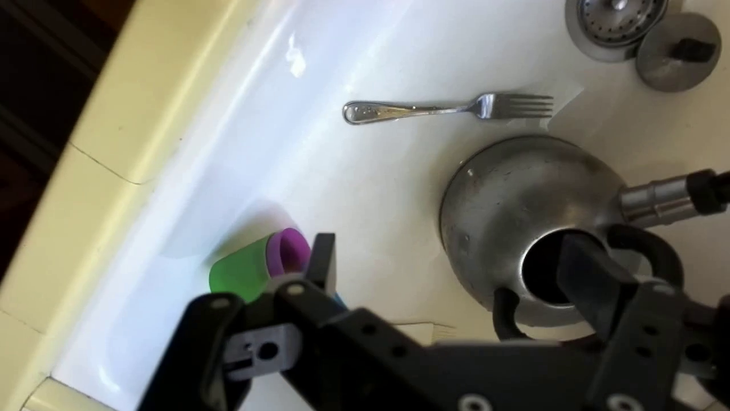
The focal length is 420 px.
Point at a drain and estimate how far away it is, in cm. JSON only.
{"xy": [619, 17], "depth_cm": 41.4}
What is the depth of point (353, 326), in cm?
9.2
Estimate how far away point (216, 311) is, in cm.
10.3
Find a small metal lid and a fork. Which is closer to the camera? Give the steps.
Small metal lid: pixel (678, 55), depth ≈ 39.7 cm
Fork: pixel (411, 111), depth ≈ 44.3 cm
Comparison: 39.7 < 44.3
Answer: small metal lid
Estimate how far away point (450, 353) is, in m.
0.091
